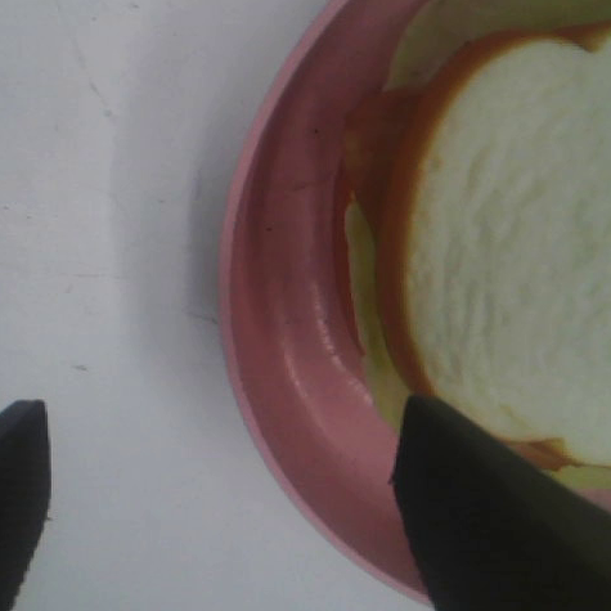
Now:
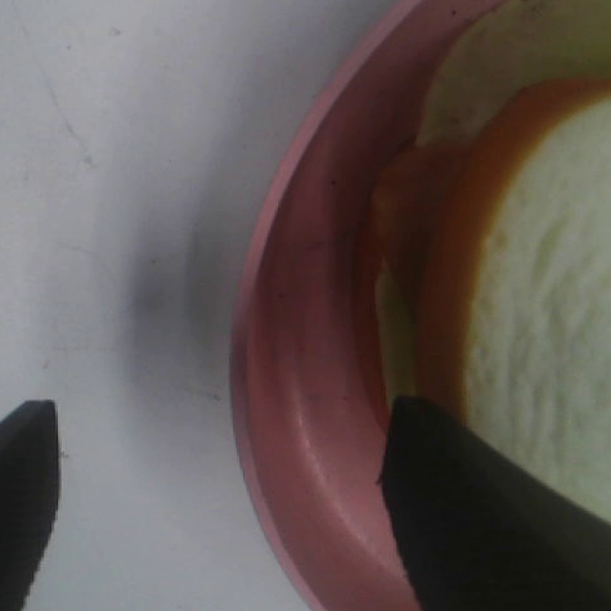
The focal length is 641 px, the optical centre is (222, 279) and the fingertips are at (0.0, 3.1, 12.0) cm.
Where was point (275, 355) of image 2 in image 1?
[263, 283]
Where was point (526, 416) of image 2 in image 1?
[460, 313]
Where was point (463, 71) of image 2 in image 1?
[425, 32]
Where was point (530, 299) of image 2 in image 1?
[462, 212]
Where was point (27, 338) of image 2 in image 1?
[53, 266]
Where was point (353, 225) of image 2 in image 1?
[335, 171]
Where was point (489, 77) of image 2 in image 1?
[442, 33]
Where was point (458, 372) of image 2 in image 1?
[401, 275]
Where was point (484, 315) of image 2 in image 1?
[422, 226]
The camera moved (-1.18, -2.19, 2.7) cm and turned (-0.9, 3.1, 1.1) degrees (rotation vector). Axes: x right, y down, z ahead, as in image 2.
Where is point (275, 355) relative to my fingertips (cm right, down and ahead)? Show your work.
Same point in image 1: (263, 283)
Lens distortion: small
Without the rotation = (263, 283) rotated by (0.9, -3.1, -1.1) degrees = (228, 272)
Disparity in y = 272 − 355 = -83 px
Pixels from centre = 272 − 279 = -7 px
Depth = (focal length × move down − pixels from centre × move ahead) / disparity = (641 × (-2.19) − (-7) × 2.7) / (-83) = (-1403.79 − (-18.9)) / (-83) = -1384.89 / (-83) = 16.7 cm
Right of the camera = (x − centre x) × depth / focal length = (275 − 222) × 16.7 / 641 = 1.4 cm
Down from the camera = (y − centre y) × depth / focal length = (355 − 279) × 16.7 / 641 = 2.0 cm
From the fingertips = (right, down, depth) − fingertips = (1.4, 2.0, 16.7) − (0.0, 3.1, 12.0) = (1.4, -1.1, 4.7) cm
Would the fingertips close on that exact spot? no
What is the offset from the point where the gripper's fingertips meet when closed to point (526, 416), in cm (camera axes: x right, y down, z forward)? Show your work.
Same point in image 1: (460, 313)
Lens distortion: small
Without the rotation = (460, 313) rotated by (0.9, -3.1, -1.1) degrees = (422, 298)
Disparity in y = 298 − 416 = -118 px
Pixels from centre = 298 − 279 = 19 px
Depth = (focal length × move down − pixels from centre × move ahead) / disparity = (641 × (-2.19) − 19 × 2.7) / (-118) = (-1403.79 − 51.3) / (-118) = -1455.09 / (-118) = 12.3 cm
Right of the camera = (x − centre x) × depth / focal length = (526 − 222) × 12.3 / 641 = 5.8 cm
Down from the camera = (y − centre y) × depth / focal length = (416 − 279) × 12.3 / 641 = 2.6 cm
From the fingertips = (right, down, depth) − fingertips = (5.8, 2.6, 12.3) − (0.0, 3.1, 12.0) = (5.8, -0.5, 0.3) cm
Would the fingertips close on that exact spot? no
